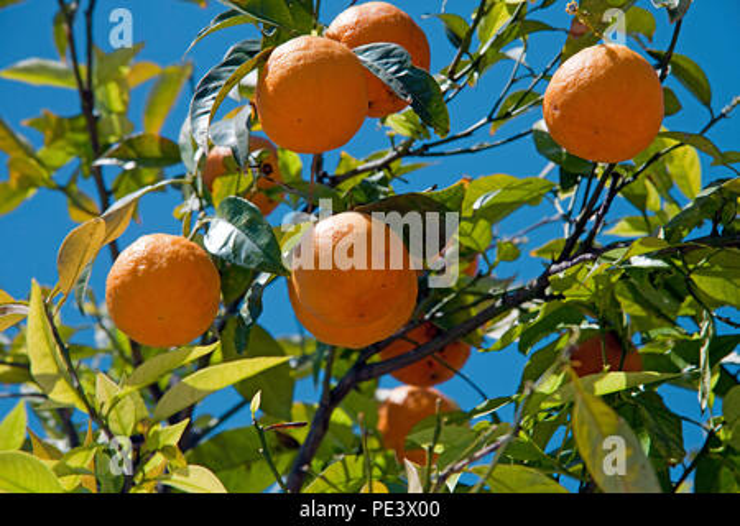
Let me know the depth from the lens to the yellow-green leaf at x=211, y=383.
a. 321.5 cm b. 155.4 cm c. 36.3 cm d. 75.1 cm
d
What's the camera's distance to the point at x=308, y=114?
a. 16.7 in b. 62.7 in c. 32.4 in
c
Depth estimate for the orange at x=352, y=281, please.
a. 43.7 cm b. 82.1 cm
b
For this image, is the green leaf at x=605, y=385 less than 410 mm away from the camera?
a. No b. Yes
a
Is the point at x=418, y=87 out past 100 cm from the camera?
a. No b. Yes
a
